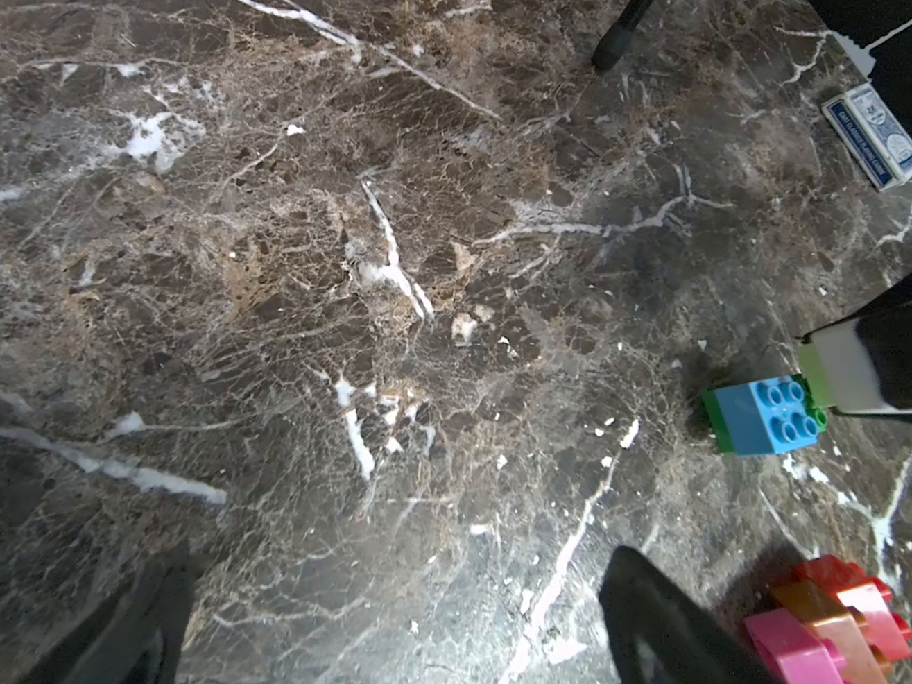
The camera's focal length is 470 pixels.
What forward advance puts the fingertips level with the blue brick?
A. 225 mm B. 111 mm C. 456 mm D. 926 mm
Answer: B. 111 mm
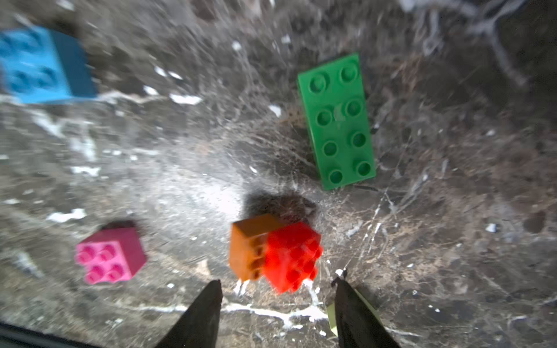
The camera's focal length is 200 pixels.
What forward advance puts the fingertips level with the pink brick at pixel column 111, row 256?
A. 66 mm B. 38 mm
Answer: B. 38 mm
